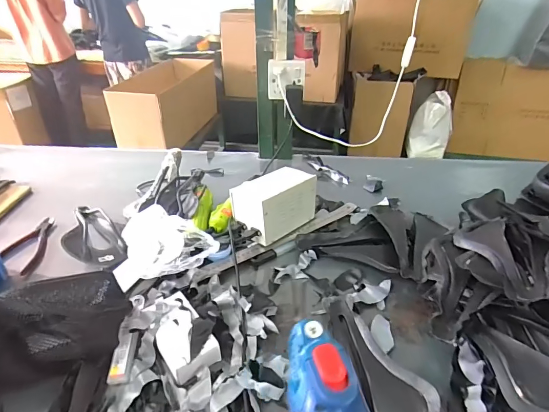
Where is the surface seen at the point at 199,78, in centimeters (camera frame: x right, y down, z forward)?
(-50.9, -86.6, 243.6)

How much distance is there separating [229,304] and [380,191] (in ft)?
1.659

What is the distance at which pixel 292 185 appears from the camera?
0.683 m

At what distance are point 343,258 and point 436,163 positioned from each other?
1.527 ft

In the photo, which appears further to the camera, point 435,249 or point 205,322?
point 435,249

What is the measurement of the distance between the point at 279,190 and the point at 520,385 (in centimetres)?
44.5

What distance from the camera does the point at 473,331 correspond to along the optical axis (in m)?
0.479

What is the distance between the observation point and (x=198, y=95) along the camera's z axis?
2481 mm

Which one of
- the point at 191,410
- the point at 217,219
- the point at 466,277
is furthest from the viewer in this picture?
the point at 217,219

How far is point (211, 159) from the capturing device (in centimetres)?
104.5

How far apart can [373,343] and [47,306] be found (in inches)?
16.85

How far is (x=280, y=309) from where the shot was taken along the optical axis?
0.572 m

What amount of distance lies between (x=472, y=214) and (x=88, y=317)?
0.699 meters

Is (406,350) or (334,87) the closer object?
(406,350)

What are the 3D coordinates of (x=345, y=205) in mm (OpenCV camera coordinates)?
(158, -2, 795)

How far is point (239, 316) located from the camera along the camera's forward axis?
0.540m

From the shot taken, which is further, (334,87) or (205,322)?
(334,87)

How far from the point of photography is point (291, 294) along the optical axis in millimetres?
592

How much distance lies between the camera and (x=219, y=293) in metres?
0.586

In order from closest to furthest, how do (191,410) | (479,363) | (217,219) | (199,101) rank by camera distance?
1. (191,410)
2. (479,363)
3. (217,219)
4. (199,101)

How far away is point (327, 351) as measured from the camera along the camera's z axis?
0.194 metres

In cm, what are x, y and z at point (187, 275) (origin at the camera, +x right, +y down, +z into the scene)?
(-14.5, 11.6, 59.6)

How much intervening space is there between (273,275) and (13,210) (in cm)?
63.9
